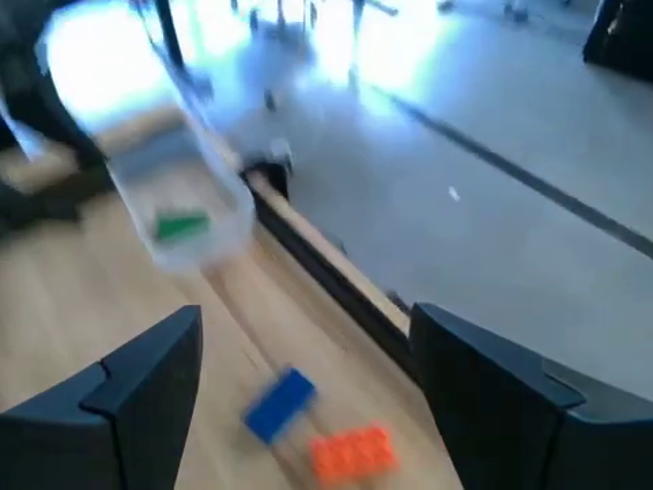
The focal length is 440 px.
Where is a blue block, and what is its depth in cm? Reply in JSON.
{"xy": [283, 400], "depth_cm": 38.3}
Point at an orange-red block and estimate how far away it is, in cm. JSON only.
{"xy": [353, 455], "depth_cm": 34.9}
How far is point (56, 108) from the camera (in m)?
0.307
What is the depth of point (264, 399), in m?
0.385
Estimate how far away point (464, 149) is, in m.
1.907
